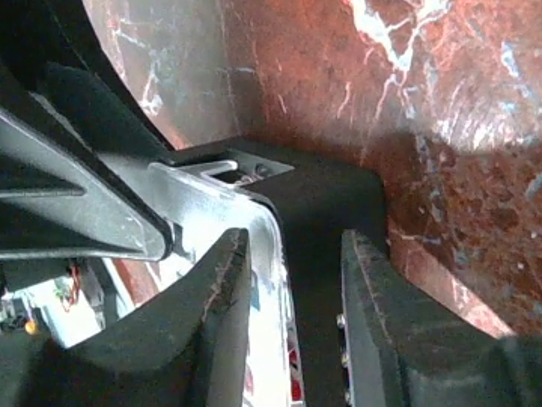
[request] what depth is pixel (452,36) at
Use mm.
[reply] 121
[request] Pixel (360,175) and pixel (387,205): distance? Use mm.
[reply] 11
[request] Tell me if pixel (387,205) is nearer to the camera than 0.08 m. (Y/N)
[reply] N
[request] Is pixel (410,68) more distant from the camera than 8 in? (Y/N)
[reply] N
